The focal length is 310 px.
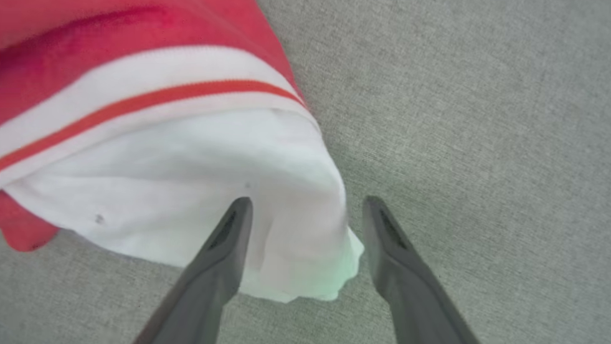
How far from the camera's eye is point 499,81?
162 mm

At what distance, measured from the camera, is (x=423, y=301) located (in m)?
0.074

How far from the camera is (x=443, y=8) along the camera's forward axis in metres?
0.158

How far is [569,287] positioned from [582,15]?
0.156 metres

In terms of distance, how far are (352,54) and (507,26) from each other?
0.297 ft

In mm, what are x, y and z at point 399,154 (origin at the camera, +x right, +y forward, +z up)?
(46, 154, 8)

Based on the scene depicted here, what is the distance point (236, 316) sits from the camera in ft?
0.495

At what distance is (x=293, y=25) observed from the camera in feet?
0.477

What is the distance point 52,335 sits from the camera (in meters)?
0.144

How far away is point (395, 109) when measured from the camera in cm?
15.3

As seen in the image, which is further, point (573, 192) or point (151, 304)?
point (573, 192)

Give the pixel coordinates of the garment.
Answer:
(149, 177)

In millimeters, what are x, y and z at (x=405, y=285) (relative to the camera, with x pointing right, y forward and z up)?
(25, 80, -28)

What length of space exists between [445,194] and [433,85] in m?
0.055

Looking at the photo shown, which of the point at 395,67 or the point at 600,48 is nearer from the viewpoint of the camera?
the point at 395,67

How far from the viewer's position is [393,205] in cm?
15.5

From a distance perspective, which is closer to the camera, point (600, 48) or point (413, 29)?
point (413, 29)

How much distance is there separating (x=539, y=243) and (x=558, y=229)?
14 millimetres
